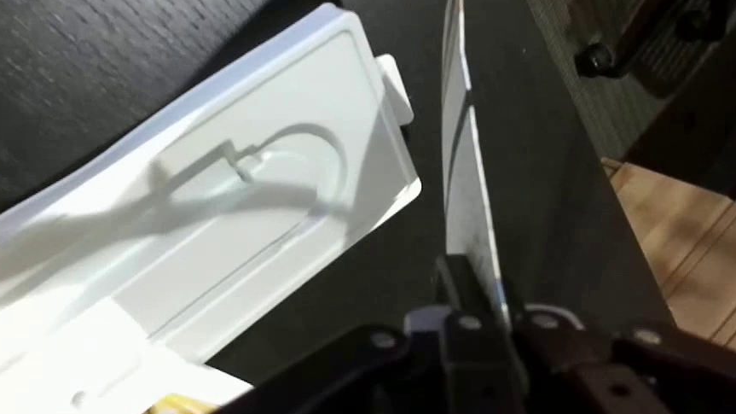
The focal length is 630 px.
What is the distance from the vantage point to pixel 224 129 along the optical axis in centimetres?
23.8

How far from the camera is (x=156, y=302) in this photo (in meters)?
0.24

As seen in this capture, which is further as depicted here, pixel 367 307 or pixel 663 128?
pixel 663 128

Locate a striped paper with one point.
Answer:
(466, 193)

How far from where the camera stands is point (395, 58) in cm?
27.8

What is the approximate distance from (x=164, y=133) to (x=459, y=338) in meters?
0.15

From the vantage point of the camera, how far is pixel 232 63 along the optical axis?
238 mm

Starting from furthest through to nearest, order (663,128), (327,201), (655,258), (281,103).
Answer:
1. (663,128)
2. (655,258)
3. (327,201)
4. (281,103)

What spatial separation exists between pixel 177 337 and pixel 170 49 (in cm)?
11.3

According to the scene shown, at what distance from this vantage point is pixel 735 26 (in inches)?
68.24

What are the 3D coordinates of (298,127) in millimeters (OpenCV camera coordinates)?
(-28, -32, 255)

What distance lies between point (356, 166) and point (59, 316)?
13.3 centimetres

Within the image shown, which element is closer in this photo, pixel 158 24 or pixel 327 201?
pixel 158 24

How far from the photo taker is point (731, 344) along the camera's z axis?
113.4 cm

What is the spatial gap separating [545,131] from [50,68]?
24.6cm

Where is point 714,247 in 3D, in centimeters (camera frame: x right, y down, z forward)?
(70.5, 8.5, 128.3)

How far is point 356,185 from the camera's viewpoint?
0.924ft

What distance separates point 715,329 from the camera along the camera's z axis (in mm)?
1166

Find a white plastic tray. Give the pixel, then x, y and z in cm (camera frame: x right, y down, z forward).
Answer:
[343,82], at (-1.0, -5.1, 25.9)
